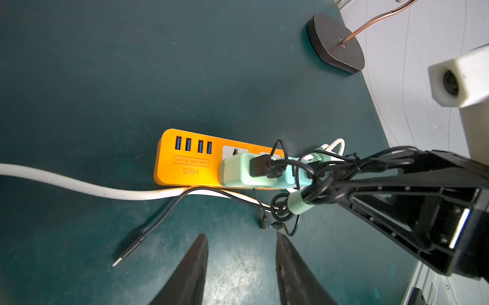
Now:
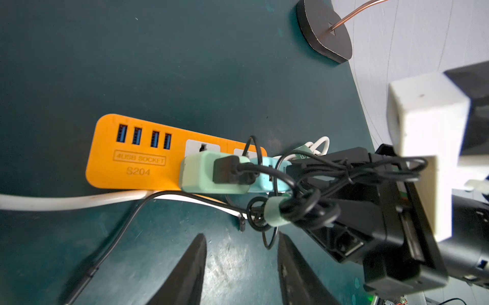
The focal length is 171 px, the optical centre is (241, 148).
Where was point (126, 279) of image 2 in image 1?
[161, 248]
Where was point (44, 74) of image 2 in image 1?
[112, 86]
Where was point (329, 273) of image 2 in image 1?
[346, 276]
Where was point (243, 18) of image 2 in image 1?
[259, 38]
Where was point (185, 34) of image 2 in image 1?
[211, 53]
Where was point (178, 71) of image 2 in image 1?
[205, 82]
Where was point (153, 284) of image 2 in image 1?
[181, 256]
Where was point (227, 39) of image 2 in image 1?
[245, 55]
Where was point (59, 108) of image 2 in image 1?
[120, 110]
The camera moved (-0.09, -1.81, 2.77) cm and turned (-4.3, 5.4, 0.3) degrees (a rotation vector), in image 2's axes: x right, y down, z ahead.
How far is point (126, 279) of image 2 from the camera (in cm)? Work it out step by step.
Match in image 1: (161, 248)
Lens distortion: small, but non-square pixels can throw off triangulation
Depth by eye ≈ 13.2 cm
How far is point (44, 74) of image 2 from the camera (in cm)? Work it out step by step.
Match in image 1: (112, 86)
Lens distortion: small
With the camera's turn undone = (112, 86) rotated by (4.3, -5.4, -0.3) degrees = (79, 66)
Disparity in x = 79 − 44 = 35 px
Pixels from centre = 79 − 241 = -162 px
Depth = (focal length × move right − pixels from centre × move ahead) ÷ disparity = (171 × (-0.09) − (-162) × 2.77) ÷ 35 = (-15.39 − (-448.74)) ÷ 35 = 433.35 ÷ 35 = 12.4 cm
